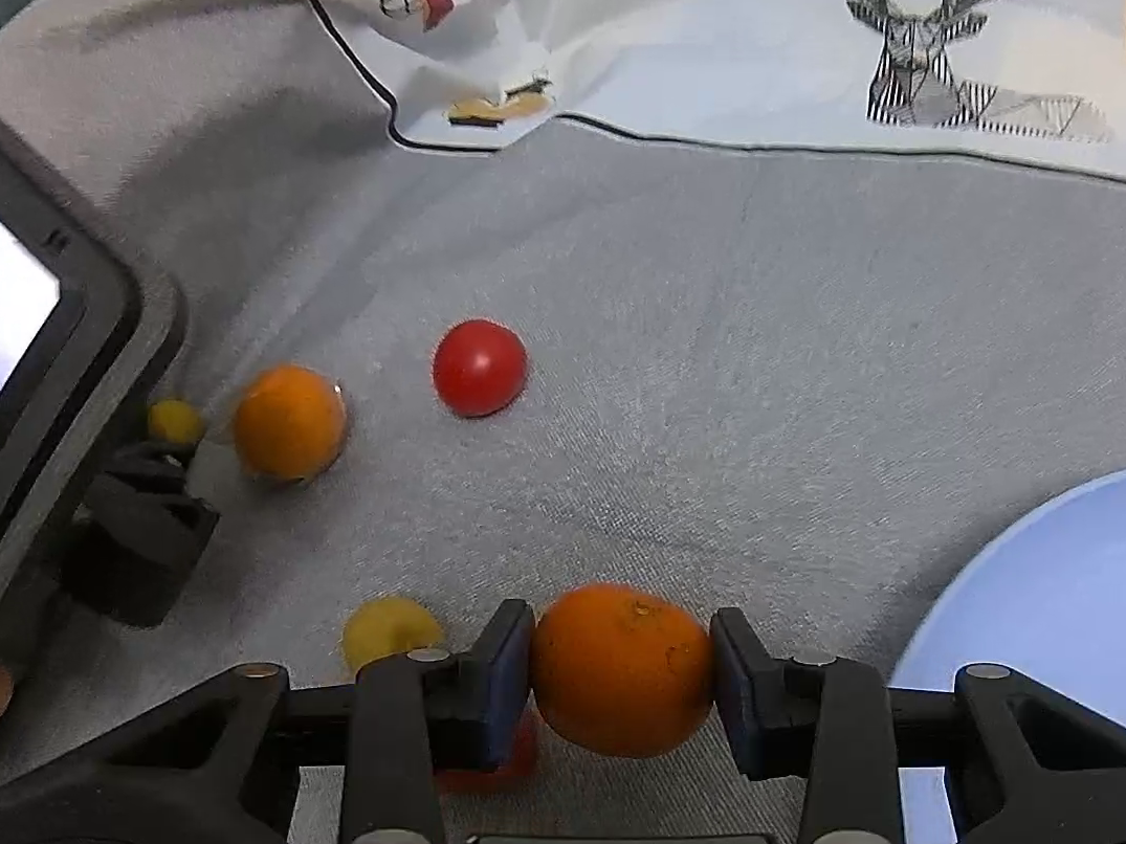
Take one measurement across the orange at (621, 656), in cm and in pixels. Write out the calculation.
Actual span ≈ 3.0 cm
Edges: (621, 584), (621, 756)
Apparent span = 756 - 584 = 172 px
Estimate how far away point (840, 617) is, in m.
0.201
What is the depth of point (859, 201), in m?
0.304
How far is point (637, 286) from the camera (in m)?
0.294
